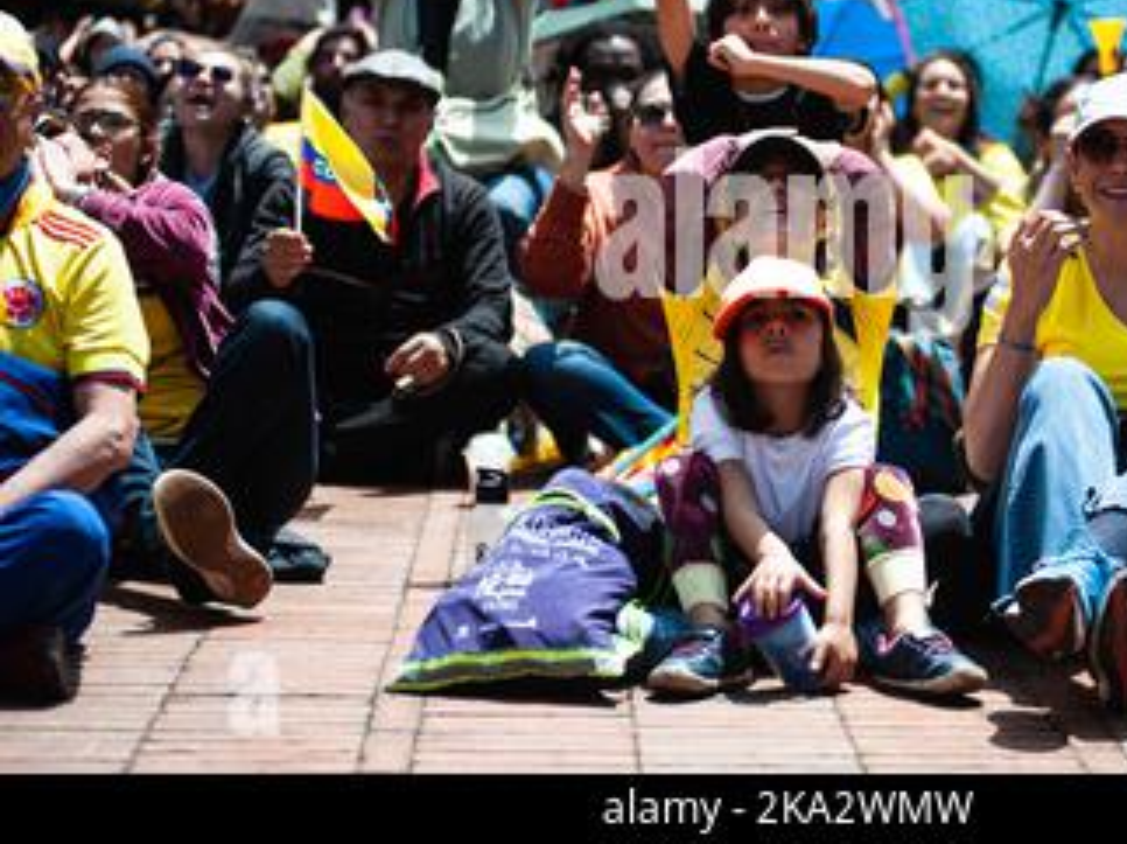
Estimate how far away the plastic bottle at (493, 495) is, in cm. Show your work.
Opposite edges: (476, 435), (484, 554)
True size ≈ 32.6 cm
Size in the image = sqrt((484 - 476)^2 + (554 - 435)^2) = 119 px
Focal length ≈ 2760 px
Depth = focal length * true size / size in the image = 2760 * 32.6 / 119 = 756.1 cm
